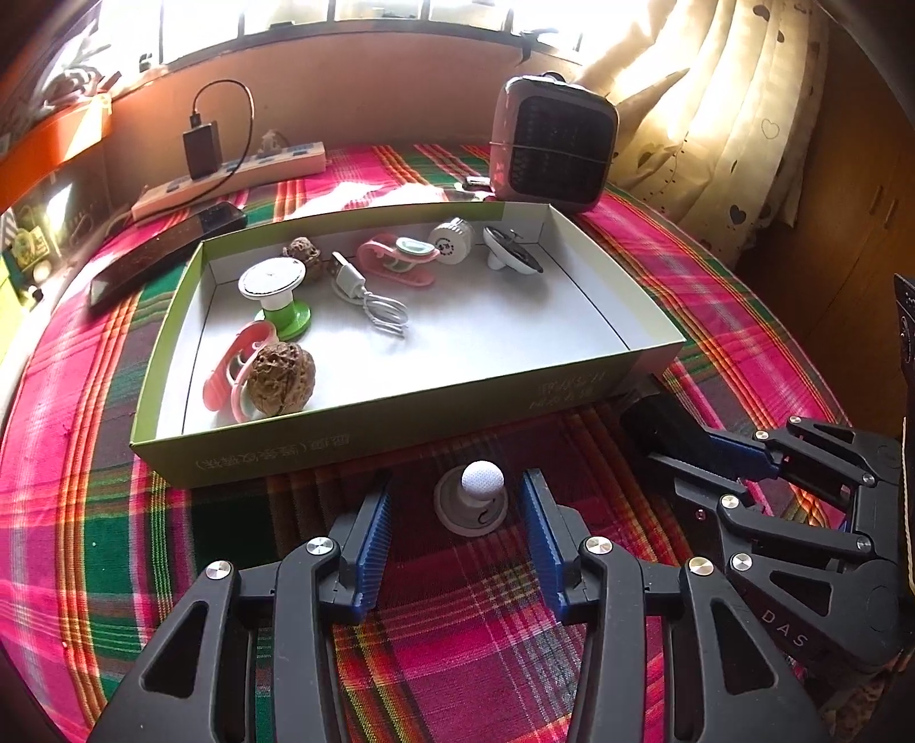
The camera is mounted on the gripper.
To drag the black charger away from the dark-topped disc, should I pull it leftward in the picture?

yes

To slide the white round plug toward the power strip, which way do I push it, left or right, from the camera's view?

left

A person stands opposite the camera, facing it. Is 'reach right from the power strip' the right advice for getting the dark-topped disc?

no

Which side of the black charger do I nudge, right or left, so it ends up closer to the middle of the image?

left

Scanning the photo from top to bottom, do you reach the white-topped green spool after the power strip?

yes

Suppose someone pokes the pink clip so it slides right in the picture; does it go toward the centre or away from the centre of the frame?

toward the centre

